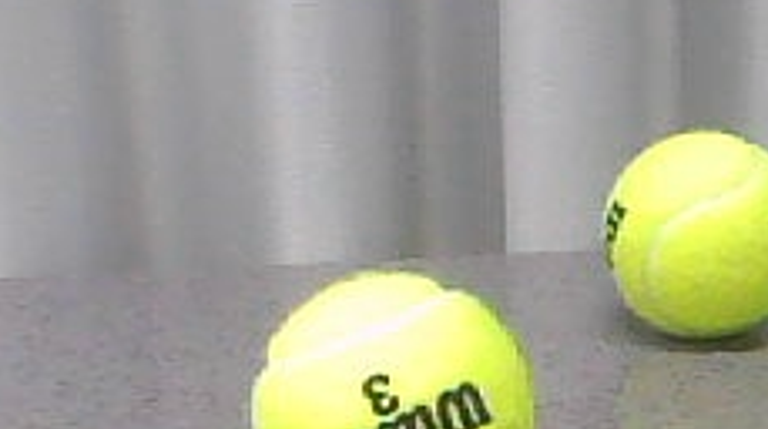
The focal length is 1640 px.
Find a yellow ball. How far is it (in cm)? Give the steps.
Location: (390, 410)
Edge pixels: (253, 413), (534, 413)
Apparent size = 534 - 253 = 281 px
Real size ≈ 6.7 cm
Distance = focal length × real size / apparent size = 1640 × 6.7 / 281 = 39.1 cm
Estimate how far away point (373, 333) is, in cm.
38.0
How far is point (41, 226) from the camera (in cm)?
68.7
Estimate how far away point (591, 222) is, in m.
0.681
